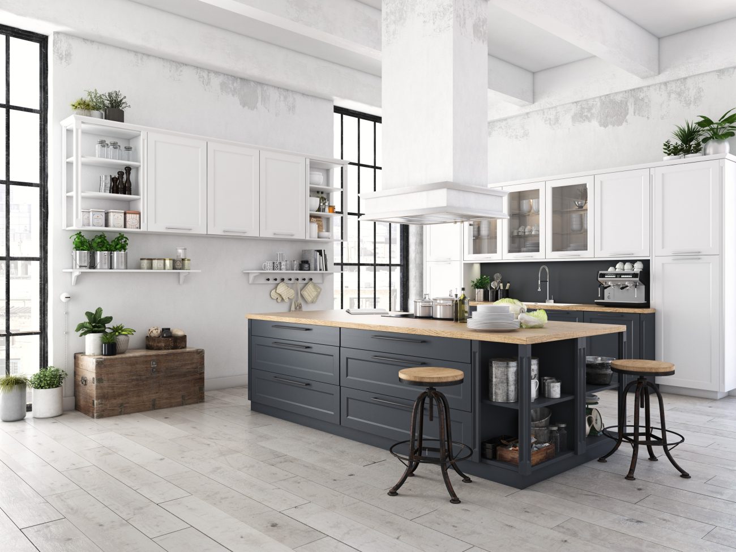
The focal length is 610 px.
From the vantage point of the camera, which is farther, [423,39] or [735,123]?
[735,123]

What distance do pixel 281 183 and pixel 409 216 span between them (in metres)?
2.39

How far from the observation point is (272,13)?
498 cm

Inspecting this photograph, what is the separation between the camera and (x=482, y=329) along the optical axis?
352 centimetres

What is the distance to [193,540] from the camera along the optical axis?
2.62 metres

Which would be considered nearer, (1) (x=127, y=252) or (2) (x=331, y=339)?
(2) (x=331, y=339)

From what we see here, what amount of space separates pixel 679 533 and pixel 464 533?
37.3 inches

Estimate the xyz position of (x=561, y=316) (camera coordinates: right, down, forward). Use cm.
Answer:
(208, 43, 652)

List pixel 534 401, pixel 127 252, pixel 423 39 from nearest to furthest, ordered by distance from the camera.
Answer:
1. pixel 534 401
2. pixel 423 39
3. pixel 127 252

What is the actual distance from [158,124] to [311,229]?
187cm

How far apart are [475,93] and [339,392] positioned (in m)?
2.29

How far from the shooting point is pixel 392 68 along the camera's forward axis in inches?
175

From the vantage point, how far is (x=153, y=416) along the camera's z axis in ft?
16.3

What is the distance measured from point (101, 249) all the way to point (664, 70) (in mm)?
5911

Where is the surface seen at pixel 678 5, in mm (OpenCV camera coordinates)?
(2921, -2545, 5719)

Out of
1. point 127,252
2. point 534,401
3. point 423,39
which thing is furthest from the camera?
point 127,252

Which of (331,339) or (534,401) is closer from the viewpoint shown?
(534,401)

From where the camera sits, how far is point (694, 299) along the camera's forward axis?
229 inches

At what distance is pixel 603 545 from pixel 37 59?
18.3ft

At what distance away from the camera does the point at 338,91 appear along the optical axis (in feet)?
23.2

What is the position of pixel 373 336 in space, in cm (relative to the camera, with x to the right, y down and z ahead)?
(4, 40, 406)

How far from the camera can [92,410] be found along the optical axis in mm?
4895

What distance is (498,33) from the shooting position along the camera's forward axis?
20.9ft
